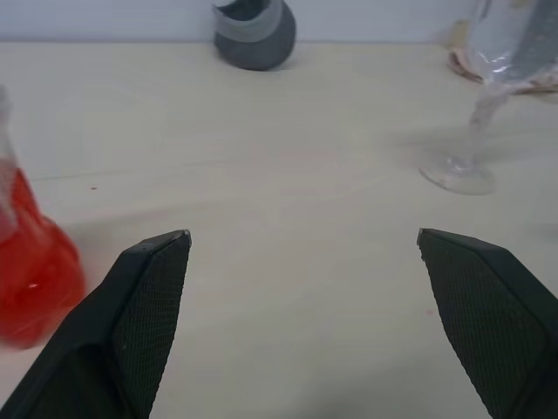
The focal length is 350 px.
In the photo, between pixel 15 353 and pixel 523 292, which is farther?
pixel 15 353

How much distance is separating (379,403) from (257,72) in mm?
466

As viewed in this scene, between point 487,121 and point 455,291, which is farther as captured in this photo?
point 487,121

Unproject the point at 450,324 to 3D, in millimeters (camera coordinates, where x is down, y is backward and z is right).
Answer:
(28, -87, 42)

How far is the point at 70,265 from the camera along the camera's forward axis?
0.558ft

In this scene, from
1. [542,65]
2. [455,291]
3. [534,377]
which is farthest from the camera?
[542,65]

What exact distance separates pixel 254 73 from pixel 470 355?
0.48 metres

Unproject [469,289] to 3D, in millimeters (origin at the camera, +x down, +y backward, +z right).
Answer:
(18, -79, 43)

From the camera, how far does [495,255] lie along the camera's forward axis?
0.245 feet

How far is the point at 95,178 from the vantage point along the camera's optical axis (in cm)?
27.2

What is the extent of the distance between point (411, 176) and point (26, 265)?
284 mm

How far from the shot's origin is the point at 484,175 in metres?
0.32

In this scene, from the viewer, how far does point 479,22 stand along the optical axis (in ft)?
0.78

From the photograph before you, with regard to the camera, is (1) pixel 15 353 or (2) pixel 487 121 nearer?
(1) pixel 15 353

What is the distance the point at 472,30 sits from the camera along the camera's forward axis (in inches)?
9.71

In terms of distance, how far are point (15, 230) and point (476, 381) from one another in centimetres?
16.0

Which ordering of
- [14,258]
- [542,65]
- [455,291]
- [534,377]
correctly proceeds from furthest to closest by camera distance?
1. [542,65]
2. [14,258]
3. [455,291]
4. [534,377]

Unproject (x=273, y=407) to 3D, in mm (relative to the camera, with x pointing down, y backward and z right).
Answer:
(85, -149, -3)

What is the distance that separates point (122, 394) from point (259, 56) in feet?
1.67

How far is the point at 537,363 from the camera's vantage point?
0.06 m

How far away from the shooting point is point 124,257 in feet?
0.25

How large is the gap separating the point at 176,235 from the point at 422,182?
0.26 metres

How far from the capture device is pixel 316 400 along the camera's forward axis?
15.3 cm
